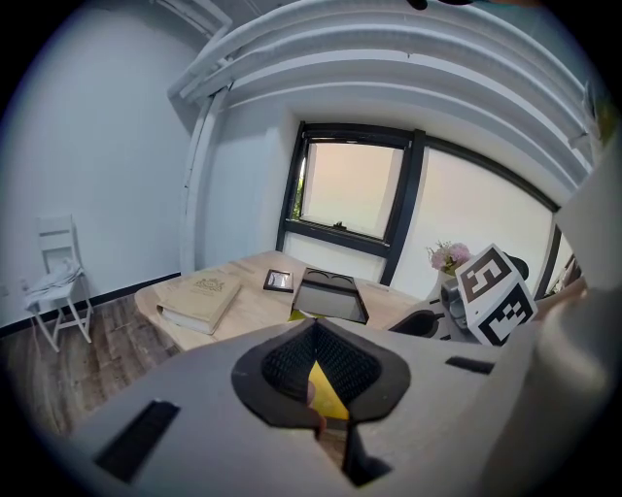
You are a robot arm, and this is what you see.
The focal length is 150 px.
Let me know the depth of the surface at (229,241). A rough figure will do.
Estimated at 117 cm.
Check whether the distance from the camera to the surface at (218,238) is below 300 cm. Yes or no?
Yes
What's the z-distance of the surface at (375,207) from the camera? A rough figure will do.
It's 111 cm away.
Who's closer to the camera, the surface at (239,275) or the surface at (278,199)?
The surface at (239,275) is nearer.
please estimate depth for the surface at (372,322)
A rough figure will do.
The camera is 44 cm from the surface at (372,322).
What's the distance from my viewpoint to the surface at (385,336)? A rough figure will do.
That's 7 cm.
